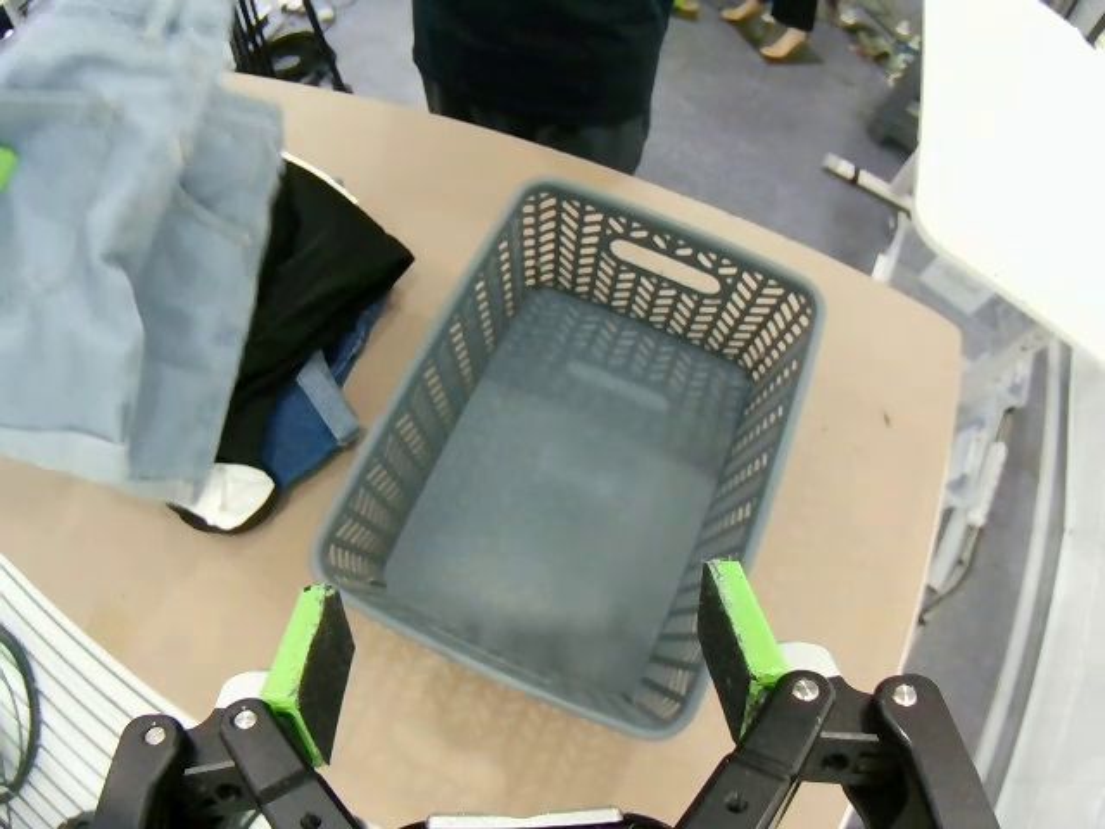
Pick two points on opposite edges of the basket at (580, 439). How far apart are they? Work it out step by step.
True span ~ 21.9 cm
Opposite edges: (408, 375), (761, 524)
Apparent span = sqrt((761 - 408)**2 + (524 - 375)**2) = 383 px
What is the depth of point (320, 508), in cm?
44.9
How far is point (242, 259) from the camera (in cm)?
32.2
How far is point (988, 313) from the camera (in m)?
1.59
